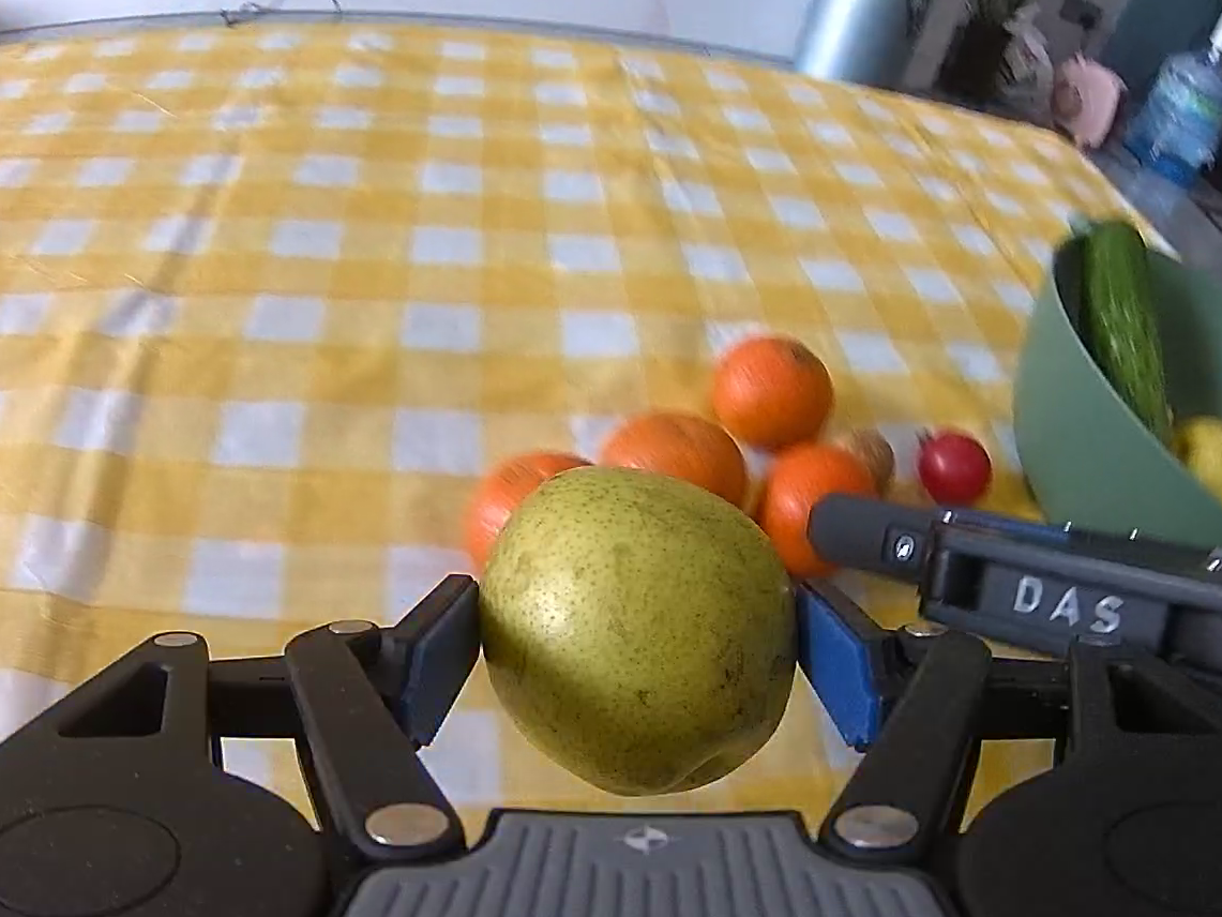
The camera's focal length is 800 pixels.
Would carrying the green pear to the cucumber move it farther from the camera or closer to the camera?
Answer:
farther
Is the green pear narrower than a width of 8.8 cm?
Answer:
yes
On screen, must the cucumber move down or up to reach the green pear?
Answer:
down
quick depth q: does the green pear need to go farther from the cam or closer to the cam to get to the green bowl at 1096,467?
Answer:
farther
